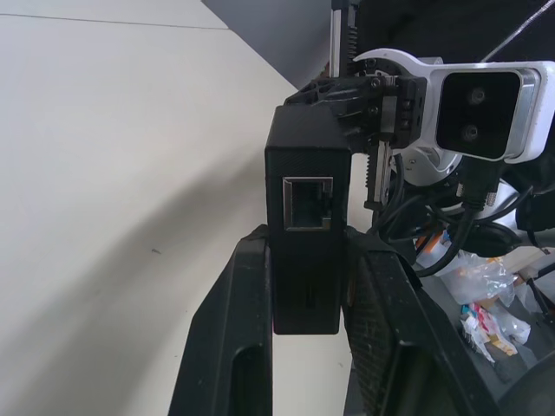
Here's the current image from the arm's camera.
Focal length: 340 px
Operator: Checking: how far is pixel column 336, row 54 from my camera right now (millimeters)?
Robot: About 190 mm from the camera.
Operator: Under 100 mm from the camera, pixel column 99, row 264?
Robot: no
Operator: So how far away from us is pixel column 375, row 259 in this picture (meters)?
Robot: Its depth is about 0.075 m.
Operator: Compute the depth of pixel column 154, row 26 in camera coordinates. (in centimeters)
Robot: Pixel column 154, row 26 sits about 43.9 cm away.
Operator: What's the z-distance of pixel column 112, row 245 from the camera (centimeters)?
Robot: I'd estimate 21.1 cm.
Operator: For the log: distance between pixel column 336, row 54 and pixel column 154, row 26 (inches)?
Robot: About 13.7 in apart.
